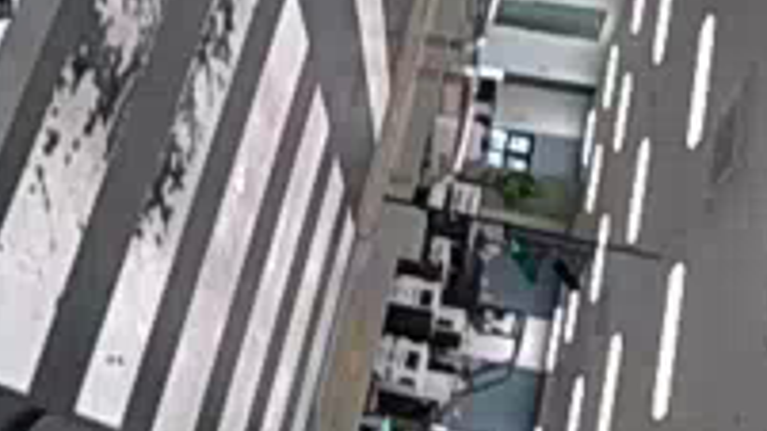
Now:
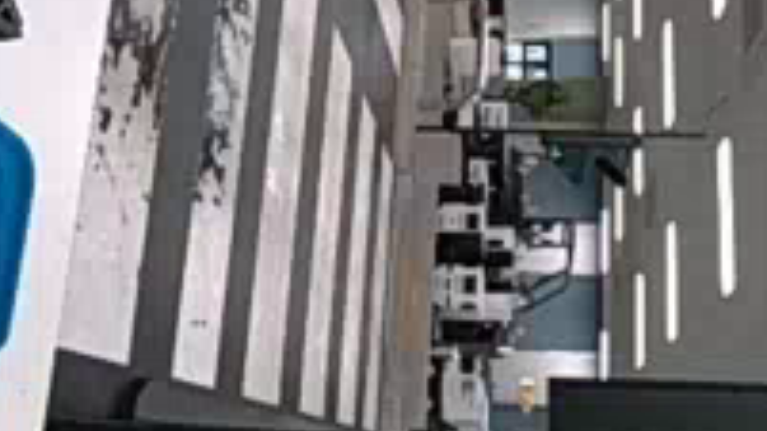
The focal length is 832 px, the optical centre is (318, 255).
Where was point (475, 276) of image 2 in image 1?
[419, 353]
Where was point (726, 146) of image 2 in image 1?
[680, 272]
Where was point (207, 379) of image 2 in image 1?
[114, 418]
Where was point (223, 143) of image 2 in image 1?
[176, 183]
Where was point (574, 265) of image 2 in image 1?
[519, 357]
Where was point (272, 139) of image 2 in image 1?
[230, 187]
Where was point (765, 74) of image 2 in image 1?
[726, 210]
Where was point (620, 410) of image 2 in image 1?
out of view
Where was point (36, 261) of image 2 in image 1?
out of view
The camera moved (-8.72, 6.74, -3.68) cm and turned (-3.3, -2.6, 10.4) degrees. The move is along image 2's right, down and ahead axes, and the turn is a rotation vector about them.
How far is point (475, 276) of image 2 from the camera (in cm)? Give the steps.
In image 1: (419, 353)
Lens distortion: small
Corrected for the turn = (419, 353) rotated by (3.3, 2.6, -10.4) degrees = (469, 282)
Disparity in x = 469 - 475 = -6 px, too small to triangulate
Estimated depth ≈ 977.9 cm
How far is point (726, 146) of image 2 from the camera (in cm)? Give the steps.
In image 1: (680, 272)
Lens distortion: small
Corrected for the turn = (680, 272) rotated by (3.3, 2.6, -10.4) degrees = (719, 153)
Disparity in x = 719 - 726 = -7 px, too small to triangulate
Estimated depth ≈ 664.2 cm
